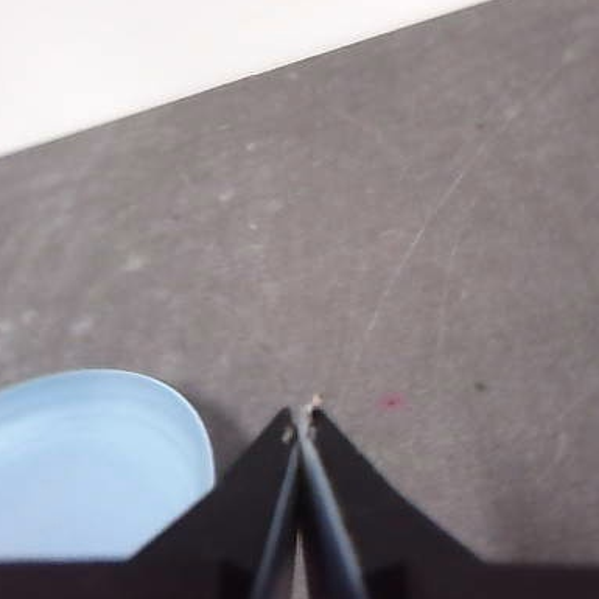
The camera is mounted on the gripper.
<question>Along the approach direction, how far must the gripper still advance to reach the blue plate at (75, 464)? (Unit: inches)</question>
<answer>Around 6.2 inches forward.</answer>
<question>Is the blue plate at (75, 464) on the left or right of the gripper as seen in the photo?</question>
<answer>Left, no doubt.</answer>
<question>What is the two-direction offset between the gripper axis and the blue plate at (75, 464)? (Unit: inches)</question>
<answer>It's 4.1 inches left and 4.7 inches down in the gripper's frame.</answer>
